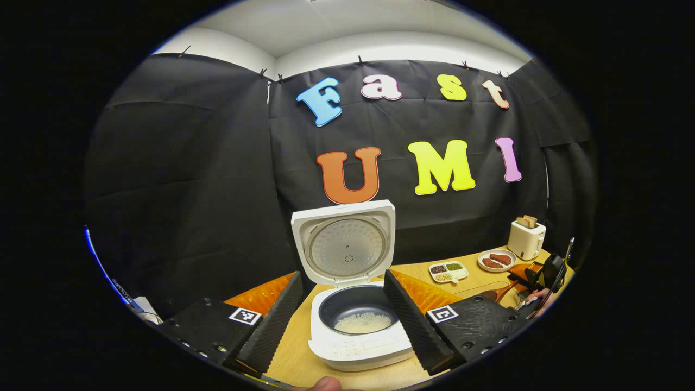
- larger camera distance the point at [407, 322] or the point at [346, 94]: point at [346, 94]
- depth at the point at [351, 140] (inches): 32.0
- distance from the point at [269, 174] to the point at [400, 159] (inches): 25.6
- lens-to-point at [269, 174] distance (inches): 31.7
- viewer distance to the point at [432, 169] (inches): 29.0
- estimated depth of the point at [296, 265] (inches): 33.8
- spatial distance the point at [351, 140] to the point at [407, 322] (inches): 33.0
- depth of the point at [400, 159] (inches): 30.4
